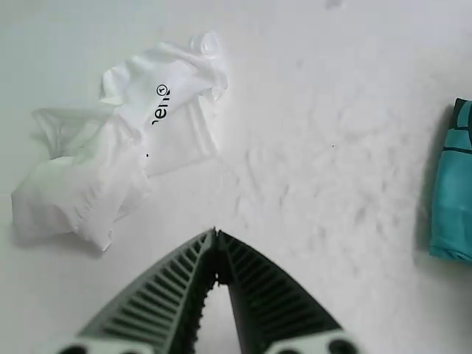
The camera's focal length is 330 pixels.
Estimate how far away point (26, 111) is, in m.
0.39
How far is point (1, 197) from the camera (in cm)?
35.9
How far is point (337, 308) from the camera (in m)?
0.28
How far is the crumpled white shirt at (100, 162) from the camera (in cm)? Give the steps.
Actual size ≈ 22.8 cm
Edges: (12, 213), (223, 93)
Size in the image = √((223 - 12)² + (213 - 93)²) = 243 px
Depth = focal length · actual size / size in the image = 330 · 22.8 / 243 = 31.0 cm
